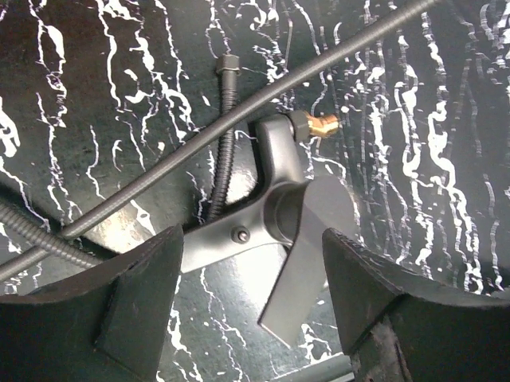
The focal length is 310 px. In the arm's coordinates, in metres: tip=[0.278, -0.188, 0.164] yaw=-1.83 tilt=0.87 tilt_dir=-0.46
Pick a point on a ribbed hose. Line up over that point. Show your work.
Ribbed hose: at (11, 218)
Spot straight below the gripper: (218, 212)
Gap right in the image ≈ -0.169 m
Gap up in the image ≈ -0.006 m
Image right, in the arm's axes = (cos(yaw), sin(yaw)) = (cos(-1.83), sin(-1.83)) = (-0.256, -0.967)
Image up, in the arm's axes = (-sin(yaw), cos(yaw)) = (0.967, -0.256)
Move = gap right * image right + gap up * image up = -0.169 * (-0.256, -0.967) + (-0.006) * (0.967, -0.256) = (0.037, 0.165) m
New position = tip + move = (0.278, -0.188) + (0.037, 0.165) = (0.315, -0.023) m
Distance to move = sqrt(0.037^2 + 0.165^2) = 0.169 m
Lined up already (within 0.02 m)? 0.169 >= 0.02, so no
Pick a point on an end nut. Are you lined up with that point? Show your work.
End nut: at (229, 61)
Spot straight below the gripper: (218, 212)
Gap right in the image ≈ 0.007 m
Gap up in the image ≈ 0.134 m
Image right, in the arm's axes = (cos(yaw), sin(yaw)) = (cos(-1.83), sin(-1.83)) = (-0.256, -0.967)
Image up, in the arm's axes = (-sin(yaw), cos(yaw)) = (0.967, -0.256)
Move = gap right * image right + gap up * image up = 0.007 * (-0.256, -0.967) + 0.134 * (0.967, -0.256) = (0.128, -0.041) m
New position = tip + move = (0.278, -0.188) + (0.128, -0.041) = (0.406, -0.229) m
Distance to move = sqrt(0.128^2 + (-0.041)^2) = 0.134 m
Lined up (within 0.02 m)? 0.134 >= 0.02, so no
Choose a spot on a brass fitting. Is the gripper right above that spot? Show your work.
Brass fitting: at (324, 126)
Spot straight below the gripper: (218, 212)
Gap right in the image ≈ 0.099 m
Gap up in the image ≈ 0.082 m
Image right, in the arm's axes = (cos(yaw), sin(yaw)) = (cos(-1.83), sin(-1.83)) = (-0.256, -0.967)
Image up, in the arm's axes = (-sin(yaw), cos(yaw)) = (0.967, -0.256)
Move = gap right * image right + gap up * image up = 0.099 * (-0.256, -0.967) + 0.082 * (0.967, -0.256) = (0.054, -0.117) m
New position = tip + move = (0.278, -0.188) + (0.054, -0.117) = (0.332, -0.305) m
Distance to move = sqrt(0.054^2 + (-0.117)^2) = 0.129 m
Lined up (within 0.02 m)? 0.129 >= 0.02, so no
